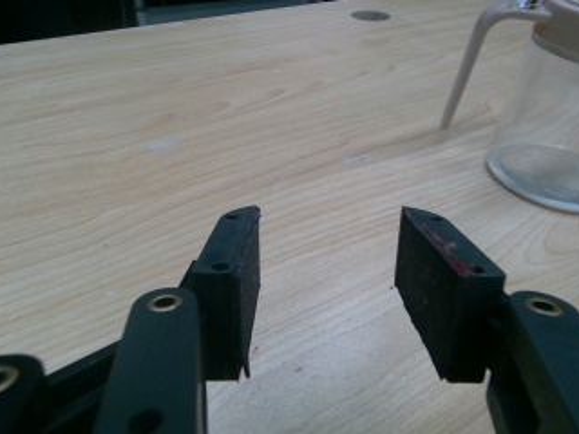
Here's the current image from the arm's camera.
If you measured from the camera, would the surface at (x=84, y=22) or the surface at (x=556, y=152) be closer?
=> The surface at (x=556, y=152)
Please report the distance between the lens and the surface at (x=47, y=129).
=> 273 mm
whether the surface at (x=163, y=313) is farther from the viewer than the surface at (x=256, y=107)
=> Nope
